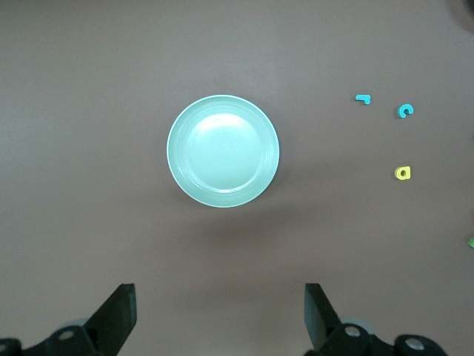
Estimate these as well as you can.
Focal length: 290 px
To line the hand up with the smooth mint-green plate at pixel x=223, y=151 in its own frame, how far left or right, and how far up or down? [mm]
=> left 19 and up 84
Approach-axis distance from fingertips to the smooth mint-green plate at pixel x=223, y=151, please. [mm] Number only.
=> 366
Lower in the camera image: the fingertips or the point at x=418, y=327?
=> the point at x=418, y=327
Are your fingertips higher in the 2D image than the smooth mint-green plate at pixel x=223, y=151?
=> no
